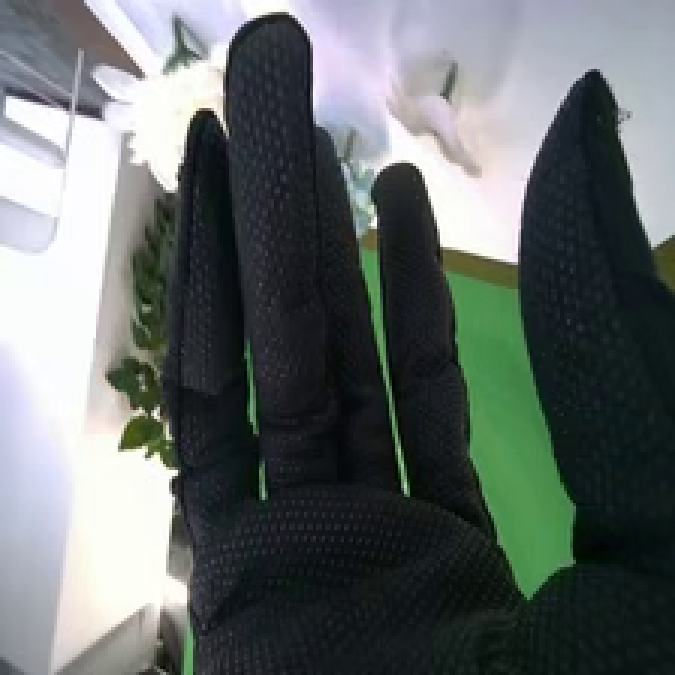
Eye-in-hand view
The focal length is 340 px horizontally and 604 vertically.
> What's the front-to-back distance from point (480, 438) to point (152, 516), relative to the camera? A rough figure will do.
Approximately 2.1 metres
> How far away from the viewer does point (31, 441) sit? A rough figure will do.
Approximately 2.5 metres
> Checking: how far is point (46, 595) from my camera right now? A rough figure will do.
Approximately 2.4 metres
> At what distance from the camera does point (31, 405) appear? A rough figure will do.
Approximately 2.5 metres
> How far off is point (52, 357) from whoever took this picture? A rough figure will do.
Approximately 2.5 metres
> I want to know how far point (85, 571) is from the camera. A rough figure will do.
Approximately 2.6 metres
